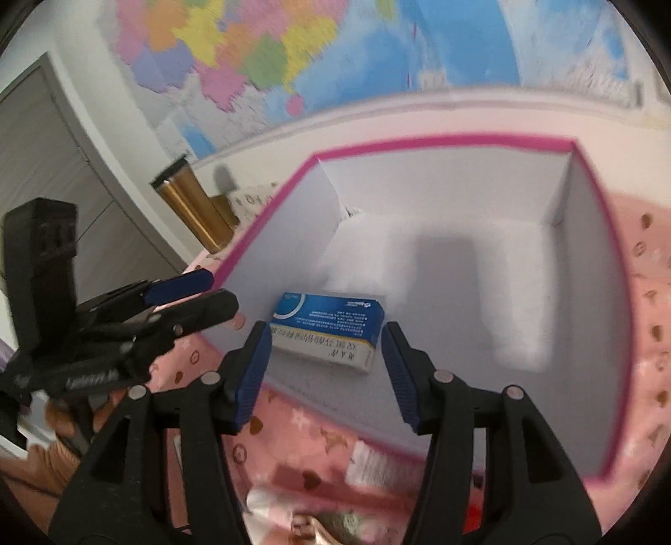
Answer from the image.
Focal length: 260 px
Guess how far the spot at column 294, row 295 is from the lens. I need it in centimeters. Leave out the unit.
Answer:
25.4
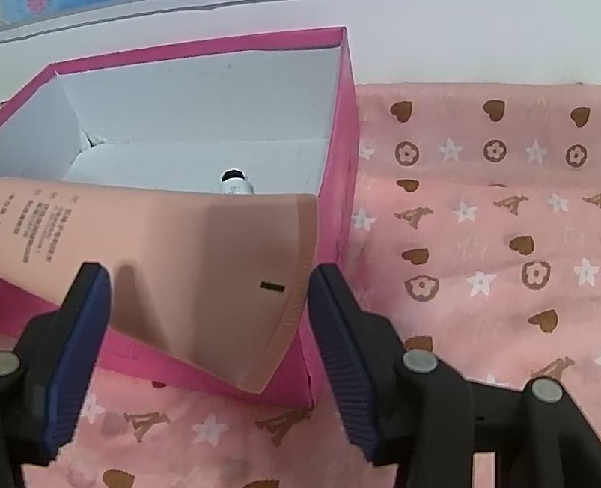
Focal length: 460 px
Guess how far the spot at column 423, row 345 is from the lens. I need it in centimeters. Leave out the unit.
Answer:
25.8
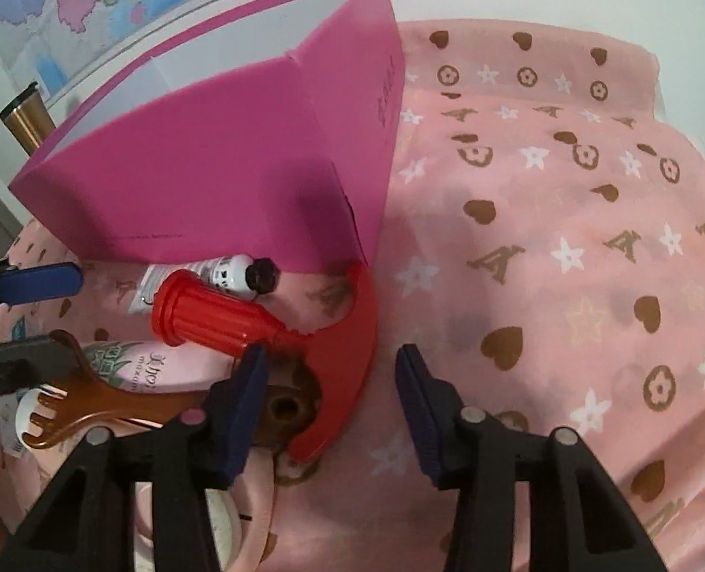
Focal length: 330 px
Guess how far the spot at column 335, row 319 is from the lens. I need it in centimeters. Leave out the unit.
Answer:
14.3
